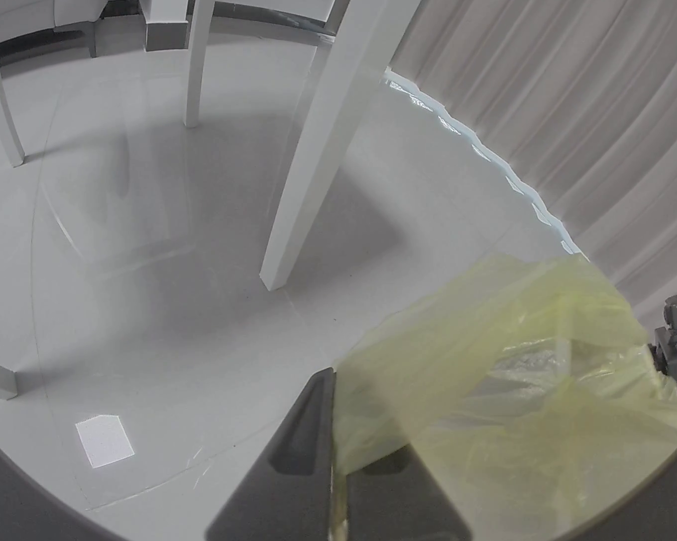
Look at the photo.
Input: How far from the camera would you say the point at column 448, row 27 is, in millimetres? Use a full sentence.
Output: From the lens, the point at column 448, row 27 is about 894 mm away.
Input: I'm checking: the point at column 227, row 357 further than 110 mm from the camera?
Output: Yes
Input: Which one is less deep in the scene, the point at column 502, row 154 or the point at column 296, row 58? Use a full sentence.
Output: The nearer to the camera, of the point at column 502, row 154 and the point at column 296, row 58, is the point at column 296, row 58.
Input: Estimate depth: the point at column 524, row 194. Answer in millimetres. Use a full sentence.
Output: The distance from the camera to the point at column 524, row 194 comes out to 991 mm.
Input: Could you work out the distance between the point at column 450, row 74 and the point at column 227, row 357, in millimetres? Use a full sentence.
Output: The Euclidean distance from the point at column 450, row 74 to the point at column 227, row 357 measures 1489 mm.
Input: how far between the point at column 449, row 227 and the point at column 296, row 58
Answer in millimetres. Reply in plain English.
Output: Straight-line distance, the point at column 449, row 227 to the point at column 296, row 58: 948 mm.
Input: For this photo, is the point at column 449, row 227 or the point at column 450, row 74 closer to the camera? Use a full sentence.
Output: Between the point at column 450, row 74 and the point at column 449, row 227, the nearer to the camera turns out to be the point at column 449, row 227.
